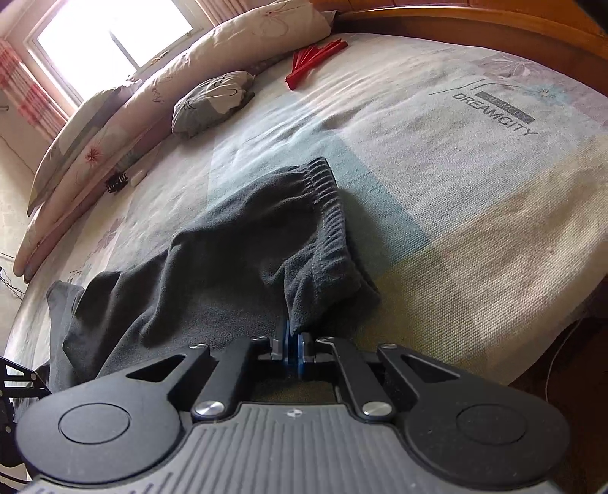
Operator: I want to know how far the grey cushion located at (213, 100) is from the camera. Measure in centimetres.
Robot: The depth is 53.5 cm.
Operator: Guess how far the red fan located at (315, 61) is from the lens. Measure in centimetres.
Robot: That's 51.2 cm.
Operator: From where this photo was taken, how far away is the bed located at (456, 171)? Measure in centimetres.
Robot: Roughly 17.3 cm.
